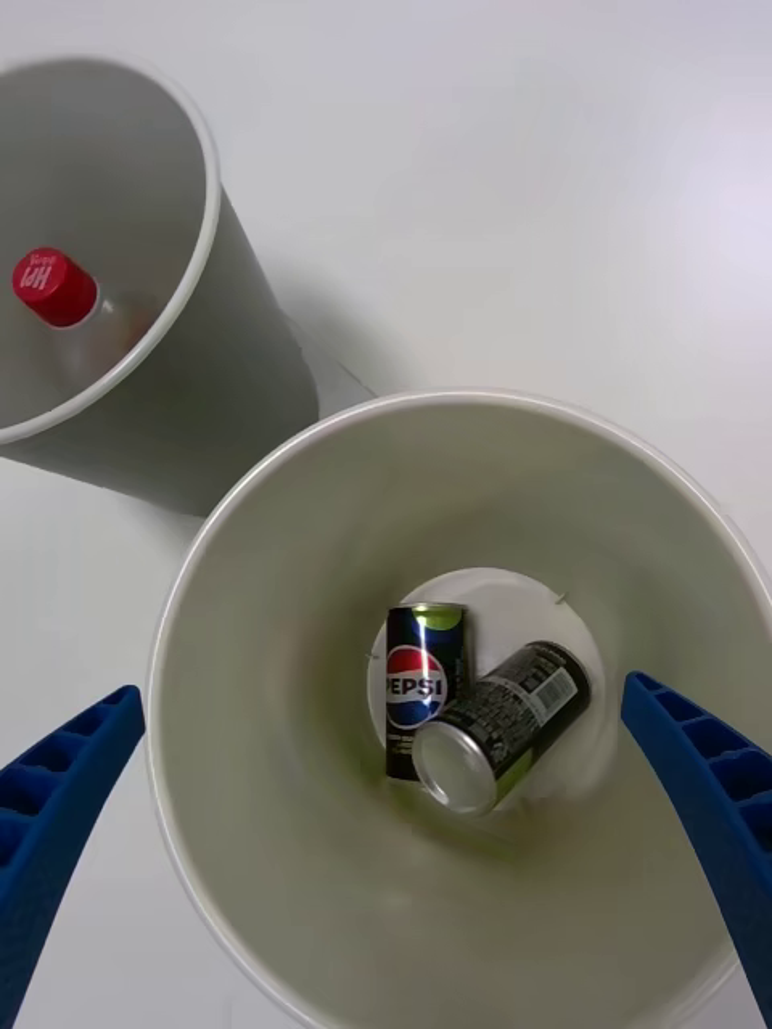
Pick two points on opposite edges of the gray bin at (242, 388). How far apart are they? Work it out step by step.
True size ≈ 23.9 cm
Opposite edges: (160, 84), (160, 507)
Apparent size = 507 - 84 = 423 px
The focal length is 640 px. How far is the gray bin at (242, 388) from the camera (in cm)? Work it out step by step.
Distance = focal length * true size / apparent size = 640 * 23.9 / 423 = 36.2 cm
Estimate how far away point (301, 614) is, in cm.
31.4
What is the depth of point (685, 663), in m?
0.254
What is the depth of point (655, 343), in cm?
43.5
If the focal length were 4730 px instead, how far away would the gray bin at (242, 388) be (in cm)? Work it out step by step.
Distance = focal length * true size / apparent size = 4730 * 23.9 / 423 = 267.3 cm
